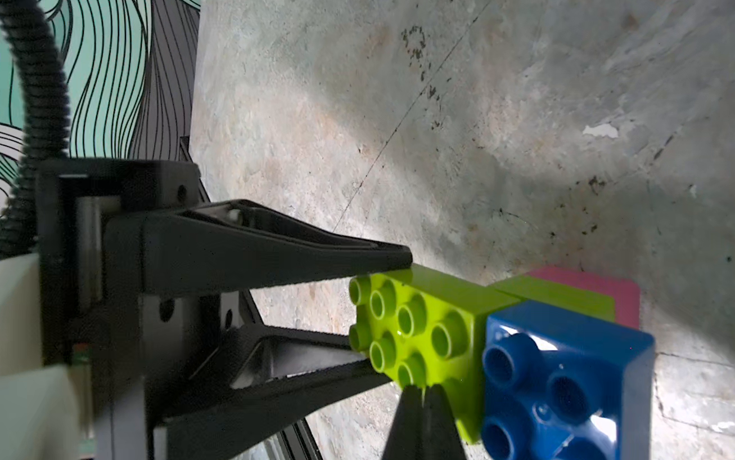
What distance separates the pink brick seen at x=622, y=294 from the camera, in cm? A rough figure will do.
11 cm

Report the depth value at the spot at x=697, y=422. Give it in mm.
104 mm

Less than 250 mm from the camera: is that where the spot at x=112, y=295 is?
Yes

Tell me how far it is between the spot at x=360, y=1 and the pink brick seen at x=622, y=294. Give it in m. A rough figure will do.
0.20 m

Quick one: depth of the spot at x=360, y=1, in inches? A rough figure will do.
9 in

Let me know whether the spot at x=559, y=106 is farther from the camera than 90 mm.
Yes

